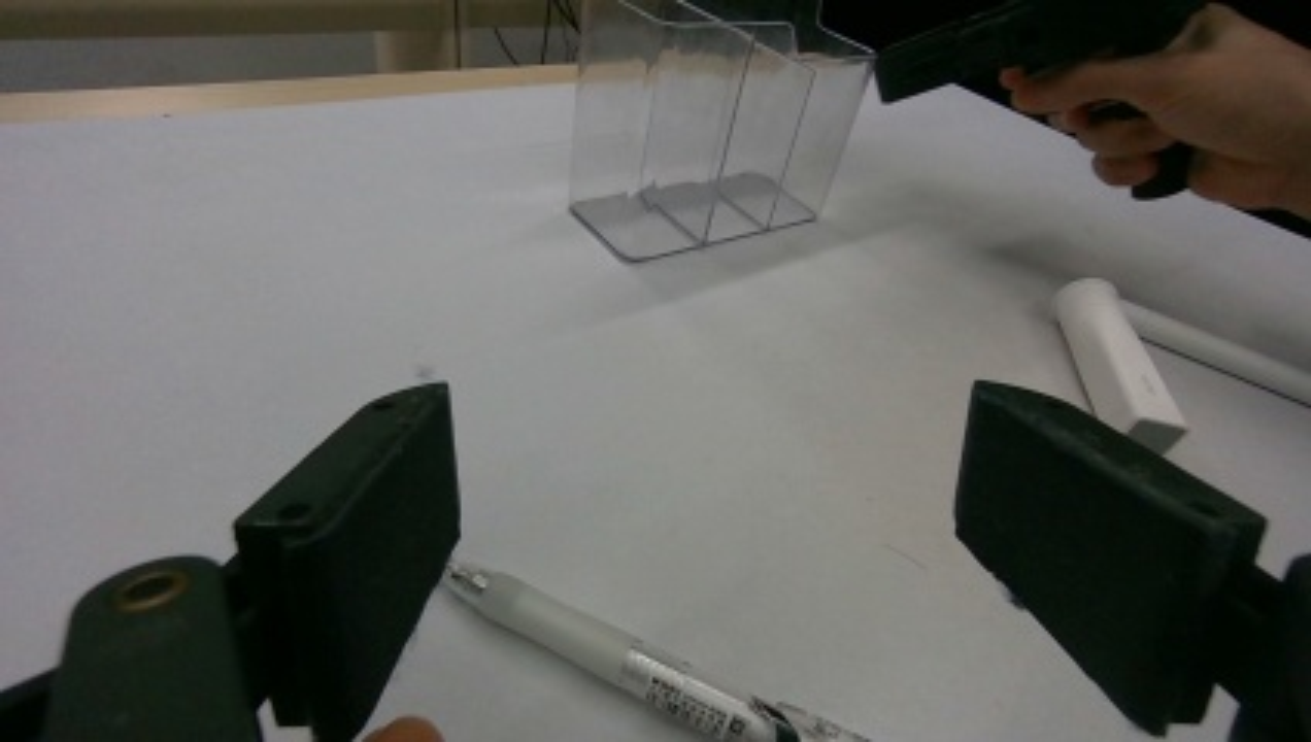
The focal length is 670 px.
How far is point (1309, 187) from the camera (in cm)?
29.1
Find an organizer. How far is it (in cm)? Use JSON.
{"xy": [721, 85], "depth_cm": 26.3}
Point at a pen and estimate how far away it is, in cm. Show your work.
Location: (725, 715)
Endpoints: (637, 697), (658, 652)
Apparent span = √((658 − 637)² + (697 − 652)²) = 50 px
True span ≈ 1.1 cm
Distance from the camera = focal length × true span / apparent span = 670 × 1.1 / 50 = 14.7 cm
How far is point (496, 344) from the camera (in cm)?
24.7
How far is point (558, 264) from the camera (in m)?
0.293
